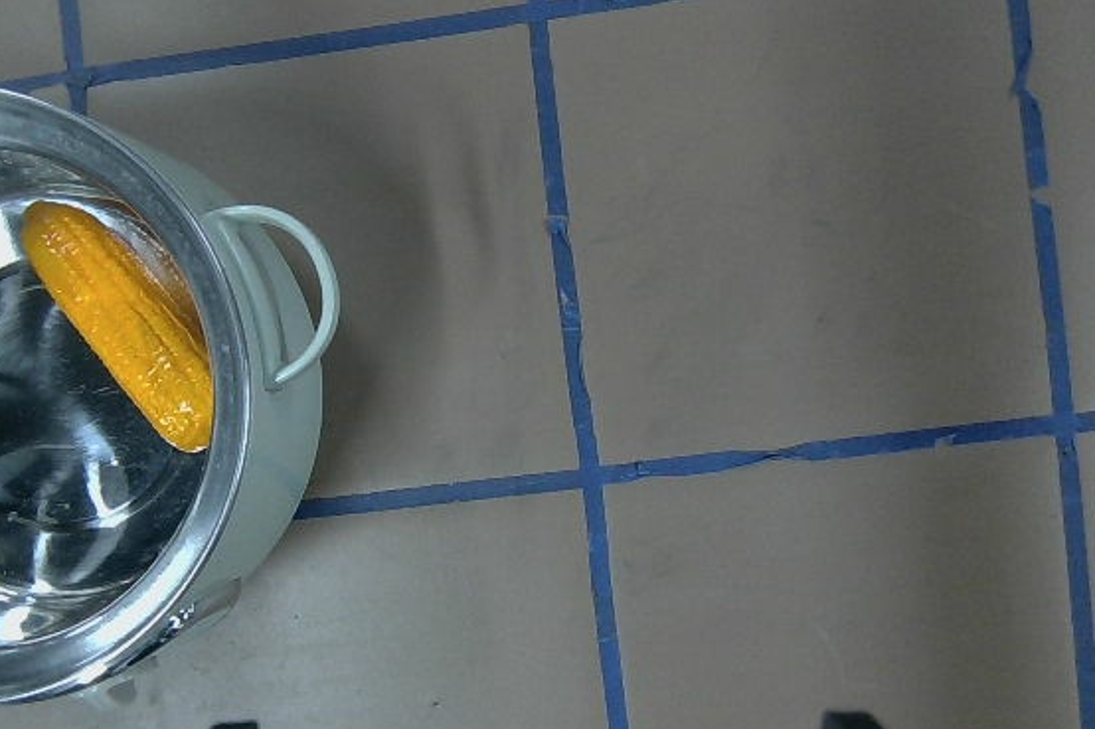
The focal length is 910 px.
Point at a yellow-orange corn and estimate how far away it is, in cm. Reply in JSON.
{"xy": [123, 321], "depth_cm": 40.4}
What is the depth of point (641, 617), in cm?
46.9
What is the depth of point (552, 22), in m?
0.462
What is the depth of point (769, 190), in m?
0.459
